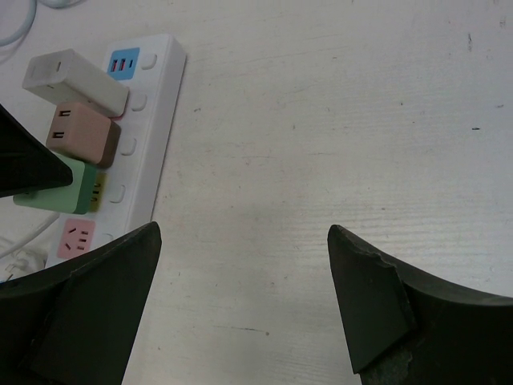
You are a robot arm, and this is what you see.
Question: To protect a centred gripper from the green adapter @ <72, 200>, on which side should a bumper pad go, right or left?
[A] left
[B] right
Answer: [A]

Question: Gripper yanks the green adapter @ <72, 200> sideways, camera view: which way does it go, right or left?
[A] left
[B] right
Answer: [B]

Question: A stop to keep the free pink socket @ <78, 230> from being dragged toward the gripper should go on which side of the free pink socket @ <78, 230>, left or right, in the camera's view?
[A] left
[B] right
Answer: [B]

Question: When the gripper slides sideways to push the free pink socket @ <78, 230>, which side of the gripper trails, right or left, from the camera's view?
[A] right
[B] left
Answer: [A]

